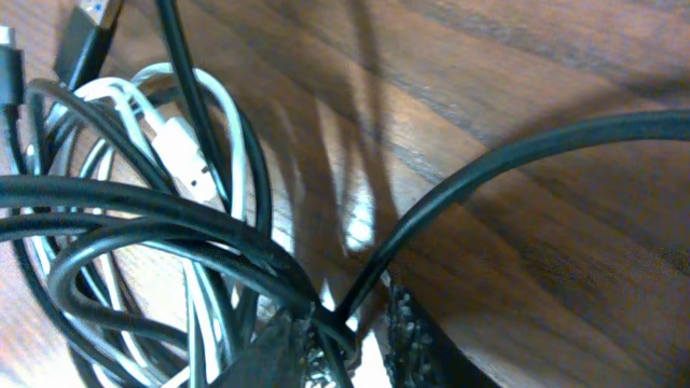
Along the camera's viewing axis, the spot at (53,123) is 5 inches out.
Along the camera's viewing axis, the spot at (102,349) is 5 inches out.
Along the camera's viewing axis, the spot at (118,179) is 5 inches out.
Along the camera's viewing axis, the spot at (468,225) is 3 inches out.
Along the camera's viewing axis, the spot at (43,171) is 6 inches out.
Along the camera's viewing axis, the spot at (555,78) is 3 inches out.
